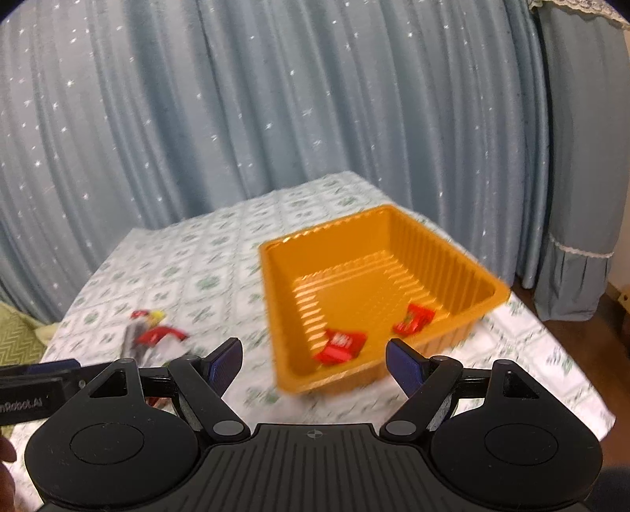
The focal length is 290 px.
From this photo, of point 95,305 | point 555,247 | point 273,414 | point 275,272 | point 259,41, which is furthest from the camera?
point 555,247

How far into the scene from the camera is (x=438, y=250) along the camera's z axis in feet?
1.026

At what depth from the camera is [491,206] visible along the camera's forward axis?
3.609 ft

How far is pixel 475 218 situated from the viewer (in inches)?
45.49

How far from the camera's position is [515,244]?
1141mm

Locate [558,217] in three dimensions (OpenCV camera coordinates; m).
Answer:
(0.996, -0.223, 0.882)

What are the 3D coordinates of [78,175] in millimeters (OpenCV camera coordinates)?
(-818, -339, 740)

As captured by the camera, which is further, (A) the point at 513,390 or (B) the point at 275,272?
(B) the point at 275,272

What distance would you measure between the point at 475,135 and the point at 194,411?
1.253 m

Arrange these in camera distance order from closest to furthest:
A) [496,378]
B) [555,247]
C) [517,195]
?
[496,378] < [555,247] < [517,195]

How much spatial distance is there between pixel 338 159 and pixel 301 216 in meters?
0.344

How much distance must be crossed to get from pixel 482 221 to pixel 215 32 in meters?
1.268

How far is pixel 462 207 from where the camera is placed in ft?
3.665

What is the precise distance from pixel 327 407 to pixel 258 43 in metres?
0.949

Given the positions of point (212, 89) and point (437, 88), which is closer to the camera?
point (212, 89)

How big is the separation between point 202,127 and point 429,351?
0.822 metres

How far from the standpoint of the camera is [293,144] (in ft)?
2.864

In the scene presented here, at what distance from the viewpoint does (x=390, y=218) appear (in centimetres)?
42.3

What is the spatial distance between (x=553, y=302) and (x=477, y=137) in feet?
2.608

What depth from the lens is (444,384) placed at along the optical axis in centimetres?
7.4

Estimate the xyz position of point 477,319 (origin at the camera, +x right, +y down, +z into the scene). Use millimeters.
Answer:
(132, 38, 211)

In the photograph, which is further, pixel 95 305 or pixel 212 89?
pixel 212 89

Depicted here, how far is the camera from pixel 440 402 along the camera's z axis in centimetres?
6.6
